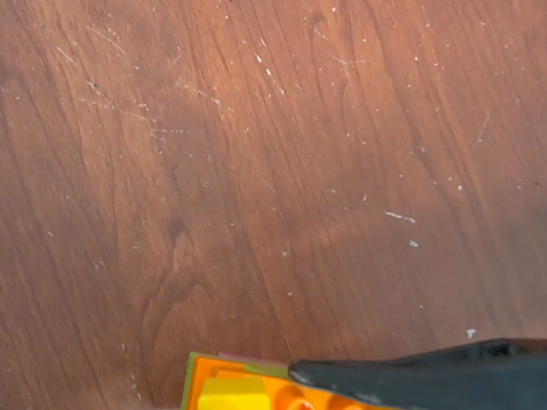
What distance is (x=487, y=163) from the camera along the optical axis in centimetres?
24.4

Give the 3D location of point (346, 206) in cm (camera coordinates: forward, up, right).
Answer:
(20.3, -0.2, 3.6)

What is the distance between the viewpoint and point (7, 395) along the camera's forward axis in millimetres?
132

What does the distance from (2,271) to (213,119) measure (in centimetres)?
10.8

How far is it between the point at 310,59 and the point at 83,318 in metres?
0.162

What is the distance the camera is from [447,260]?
219 millimetres

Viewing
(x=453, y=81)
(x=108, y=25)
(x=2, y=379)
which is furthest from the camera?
(x=453, y=81)

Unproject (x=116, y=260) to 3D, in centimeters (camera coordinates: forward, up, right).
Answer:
(15.6, -2.2, -6.7)

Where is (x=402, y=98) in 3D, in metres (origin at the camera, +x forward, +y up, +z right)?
(0.230, 0.054, 0.070)

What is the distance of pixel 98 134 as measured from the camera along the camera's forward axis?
0.540 ft

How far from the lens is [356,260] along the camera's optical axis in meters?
0.199

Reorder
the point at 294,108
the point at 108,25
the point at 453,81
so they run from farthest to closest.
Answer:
the point at 453,81 > the point at 294,108 > the point at 108,25

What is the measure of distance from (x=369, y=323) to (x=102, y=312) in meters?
0.126

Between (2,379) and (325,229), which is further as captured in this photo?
(325,229)

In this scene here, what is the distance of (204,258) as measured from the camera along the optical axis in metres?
0.170

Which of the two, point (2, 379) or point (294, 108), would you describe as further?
point (294, 108)

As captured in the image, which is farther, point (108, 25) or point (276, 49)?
point (276, 49)

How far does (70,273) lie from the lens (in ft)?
0.488

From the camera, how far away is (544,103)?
27.2cm

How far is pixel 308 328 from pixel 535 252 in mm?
154

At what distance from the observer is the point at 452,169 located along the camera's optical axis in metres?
0.233

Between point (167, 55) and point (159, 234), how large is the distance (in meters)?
0.080
